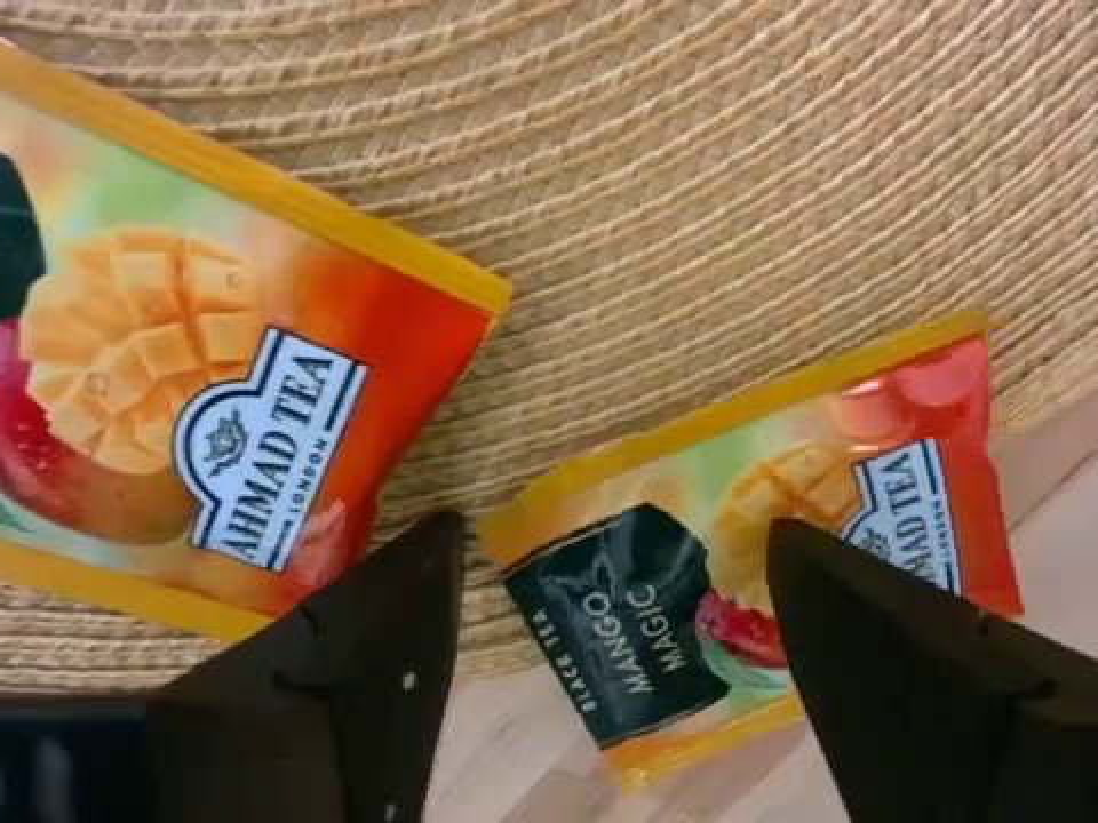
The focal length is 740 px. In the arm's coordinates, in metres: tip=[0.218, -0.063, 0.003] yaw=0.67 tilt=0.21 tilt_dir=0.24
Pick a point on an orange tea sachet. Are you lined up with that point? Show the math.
Orange tea sachet: pixel (145, 350)
Where the gripper would land: (623, 548)
Error right in the picture ≈ -0.059 m
Error up in the picture ≈ 0.035 m
Picture right, in the arm's axes = (cos(yaw), sin(yaw)) = (cos(0.67), sin(0.67)) = (0.784, 0.621)
Picture up, in the arm's axes = (-sin(yaw), cos(yaw)) = (-0.621, 0.784)
Move = error right × picture right + error up × picture up = -0.059 × (0.784, 0.621) + 0.035 × (-0.621, 0.784) = (-0.068, -0.009) m
Goal = tip + move = (0.218, -0.063) + (-0.068, -0.009) = (0.150, -0.072) m
Length of the move = √((-0.068)² + (-0.009)²) = 0.069 m
Lined up (within 0.02 m)? 0.069 ≥ 0.02, so no
